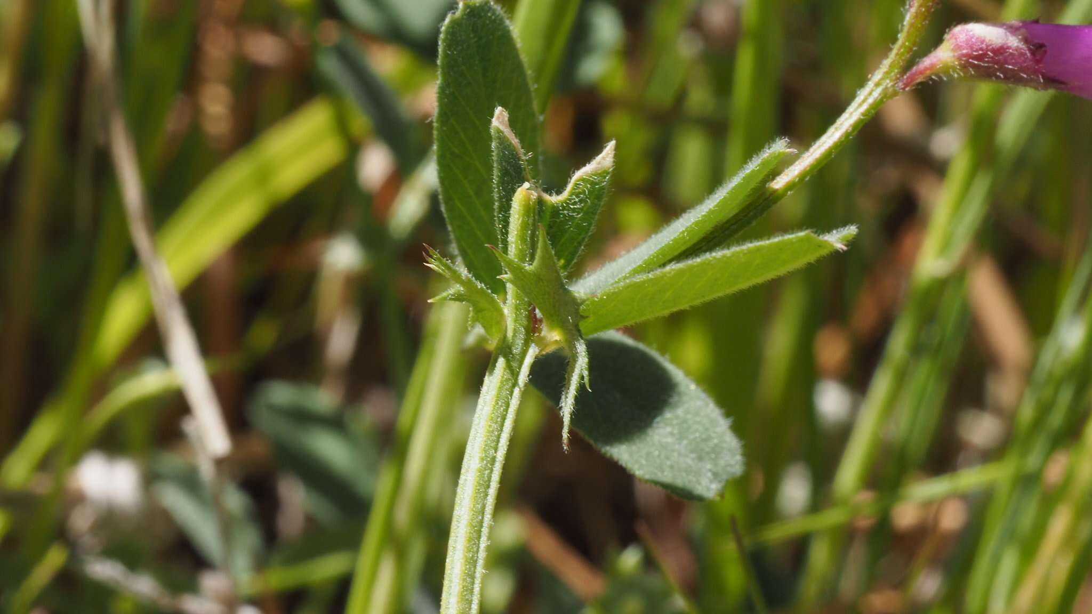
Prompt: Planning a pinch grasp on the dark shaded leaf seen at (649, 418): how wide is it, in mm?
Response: about 6 millimetres

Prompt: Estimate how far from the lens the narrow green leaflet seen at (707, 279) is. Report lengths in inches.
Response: about 3.1 inches

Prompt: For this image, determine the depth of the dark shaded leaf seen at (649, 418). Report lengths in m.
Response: about 0.087 metres

